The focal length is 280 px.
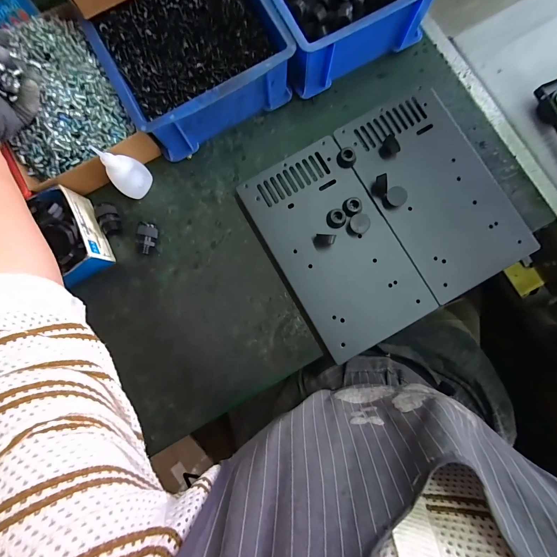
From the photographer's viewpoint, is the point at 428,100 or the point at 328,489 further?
the point at 428,100

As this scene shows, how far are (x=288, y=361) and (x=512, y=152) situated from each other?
41.6 cm

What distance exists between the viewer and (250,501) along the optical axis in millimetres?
186

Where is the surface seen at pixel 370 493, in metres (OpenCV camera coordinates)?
(0.067, 0.156, 0.206)

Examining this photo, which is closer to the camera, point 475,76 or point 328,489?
point 328,489

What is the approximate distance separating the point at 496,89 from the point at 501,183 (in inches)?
5.68

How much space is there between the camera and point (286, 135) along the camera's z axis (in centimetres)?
39.3

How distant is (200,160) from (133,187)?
9.7 centimetres

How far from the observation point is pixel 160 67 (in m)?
0.34

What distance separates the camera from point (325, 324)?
0.35 m

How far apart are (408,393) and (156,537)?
25.5cm

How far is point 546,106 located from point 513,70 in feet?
0.23

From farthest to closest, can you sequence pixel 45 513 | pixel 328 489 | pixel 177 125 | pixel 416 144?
pixel 416 144 → pixel 177 125 → pixel 328 489 → pixel 45 513

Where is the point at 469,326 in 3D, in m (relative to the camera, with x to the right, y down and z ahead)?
(0.406, 0.102, 0.598)

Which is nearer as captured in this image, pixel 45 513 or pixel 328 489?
pixel 45 513

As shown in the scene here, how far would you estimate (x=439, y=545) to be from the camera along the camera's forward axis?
0.18 m

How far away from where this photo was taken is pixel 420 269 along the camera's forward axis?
0.36 meters

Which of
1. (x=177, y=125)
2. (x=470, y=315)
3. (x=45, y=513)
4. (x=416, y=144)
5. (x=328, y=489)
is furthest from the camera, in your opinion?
(x=470, y=315)

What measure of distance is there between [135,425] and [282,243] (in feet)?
0.81

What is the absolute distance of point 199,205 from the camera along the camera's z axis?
0.39 metres

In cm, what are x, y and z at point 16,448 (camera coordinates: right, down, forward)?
(-14.6, 9.4, 15.7)

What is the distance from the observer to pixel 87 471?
0.525 ft

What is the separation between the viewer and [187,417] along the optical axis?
1.192 ft
